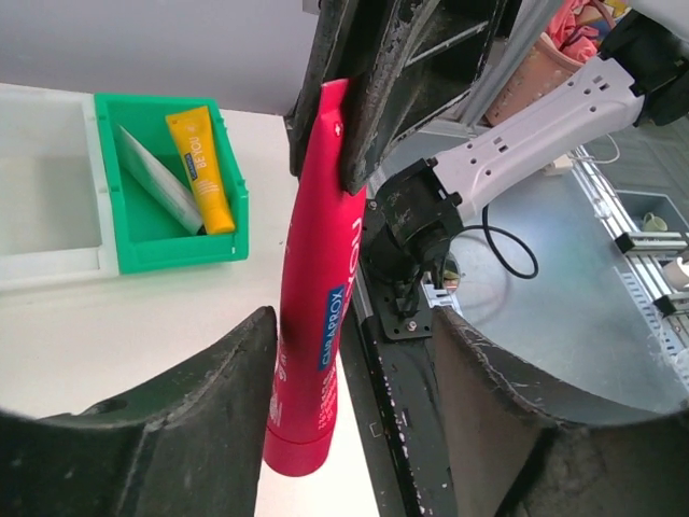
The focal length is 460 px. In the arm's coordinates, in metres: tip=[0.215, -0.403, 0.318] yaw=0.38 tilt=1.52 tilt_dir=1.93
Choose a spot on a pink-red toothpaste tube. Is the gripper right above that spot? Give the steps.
Pink-red toothpaste tube: pixel (327, 218)
Where the gripper would land: (234, 490)
Error right in the image ≈ -0.020 m (measured parallel to the ground, though from here the point appears right of the landing spot)
Error up in the image ≈ 0.006 m
Image right, in the arm's axes = (cos(yaw), sin(yaw)) = (cos(0.38), sin(0.38)) = (0.929, 0.371)
Image up, in the arm's axes = (-sin(yaw), cos(yaw)) = (-0.371, 0.929)
Move = error right × image right + error up × image up = -0.020 × (0.929, 0.371) + 0.006 × (-0.371, 0.929) = (-0.021, -0.002) m
Goal = tip + move = (0.215, -0.403) + (-0.021, -0.002) = (0.194, -0.405) m
Length of the move = √((-0.021)² + (-0.002)²) = 0.021 m
Lined up (within 0.02 m)? 0.021 ≥ 0.02, so no
